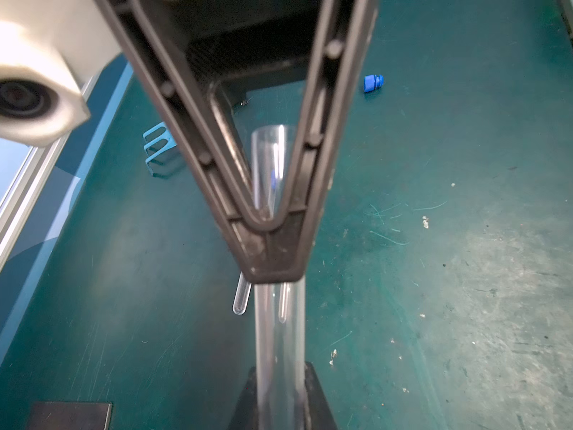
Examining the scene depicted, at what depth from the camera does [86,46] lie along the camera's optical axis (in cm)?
6.9

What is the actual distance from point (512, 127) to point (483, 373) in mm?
202

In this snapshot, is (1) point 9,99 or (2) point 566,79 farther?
(2) point 566,79

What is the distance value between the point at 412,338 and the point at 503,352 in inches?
2.25

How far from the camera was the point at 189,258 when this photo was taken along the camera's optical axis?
291 millimetres

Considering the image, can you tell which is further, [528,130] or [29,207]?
[29,207]

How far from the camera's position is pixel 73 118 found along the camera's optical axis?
8.2cm

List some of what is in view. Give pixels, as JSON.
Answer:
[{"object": "slim clear test tube", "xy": [292, 343]}]

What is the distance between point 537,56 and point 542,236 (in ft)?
0.587

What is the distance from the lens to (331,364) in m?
0.197

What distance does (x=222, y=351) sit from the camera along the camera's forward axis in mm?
231

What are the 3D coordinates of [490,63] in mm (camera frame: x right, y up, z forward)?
(210, 145, 270)

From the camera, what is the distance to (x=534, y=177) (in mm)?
211

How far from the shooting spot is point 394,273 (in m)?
0.212

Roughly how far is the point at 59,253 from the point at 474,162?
58.3cm

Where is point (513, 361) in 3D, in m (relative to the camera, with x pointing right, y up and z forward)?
(0.158, -0.095, 0.165)

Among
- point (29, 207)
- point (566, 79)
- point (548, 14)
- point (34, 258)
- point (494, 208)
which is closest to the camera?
point (494, 208)

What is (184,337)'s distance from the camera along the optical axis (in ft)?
0.820
